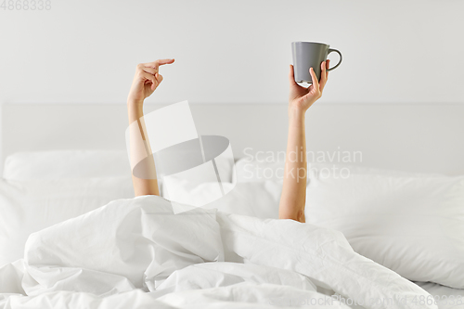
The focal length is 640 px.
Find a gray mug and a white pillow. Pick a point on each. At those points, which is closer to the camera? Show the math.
Gray mug: at (310, 59), depth ≈ 147.6 cm
White pillow: at (313, 171), depth ≈ 175.1 cm
Compare the depths: 147.6 < 175.1
Answer: gray mug
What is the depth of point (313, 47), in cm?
146.4
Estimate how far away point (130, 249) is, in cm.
129.9
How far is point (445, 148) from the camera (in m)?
1.84
